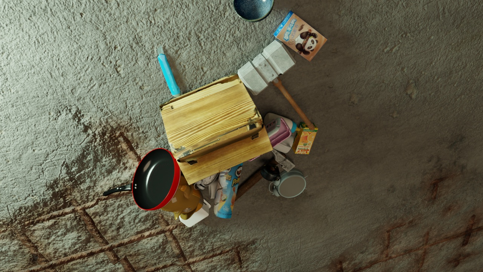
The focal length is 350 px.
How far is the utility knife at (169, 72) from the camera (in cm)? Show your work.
Edge pixels: (157, 48), (178, 96)
True size across the line of sight ~ 16.0 cm
Size in the image = sqrt((178 - 157)**2 + (96 - 48)**2) = 52 px
Depth = focal length * true size / size in the image = 350 * 16.0 / 52 = 107.7 cm
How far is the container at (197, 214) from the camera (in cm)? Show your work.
Edge pixels: (182, 223), (210, 205)
True size across the line of sight ~ 13.4 cm
Size in the image = sqrt((210 - 182)**2 + (223 - 205)**2) = 33 px
Depth = focal length * true size / size in the image = 350 * 13.4 / 33 = 142.1 cm
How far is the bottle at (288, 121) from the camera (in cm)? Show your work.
Edge pixels: (264, 117), (297, 126)
True size across the line of sight ~ 12.2 cm
Size in the image = sqrt((297 - 264)**2 + (126 - 117)**2) = 34 px
Depth = focal length * true size / size in the image = 350 * 12.2 / 34 = 125.6 cm
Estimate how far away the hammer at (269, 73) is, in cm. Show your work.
Edge pixels: (254, 57), (314, 129)
True size across the line of sight ~ 30.2 cm
Size in the image = sqrt((314 - 254)**2 + (129 - 57)**2) = 94 px
Depth = focal length * true size / size in the image = 350 * 30.2 / 94 = 112.4 cm
